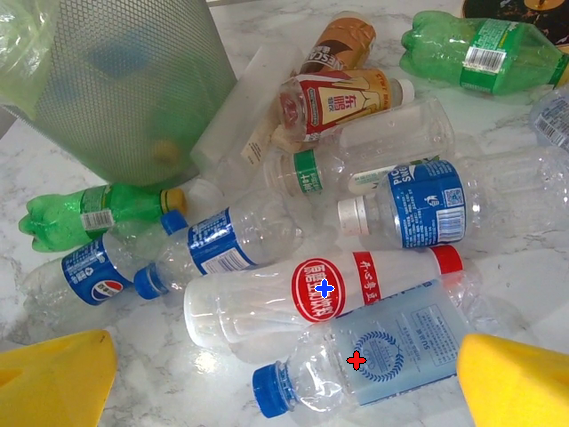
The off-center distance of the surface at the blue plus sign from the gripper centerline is 2.6 centimeters to the right.
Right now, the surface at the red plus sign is 13.5 centimeters from the gripper tips.
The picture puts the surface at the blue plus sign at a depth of 24.3 centimeters.
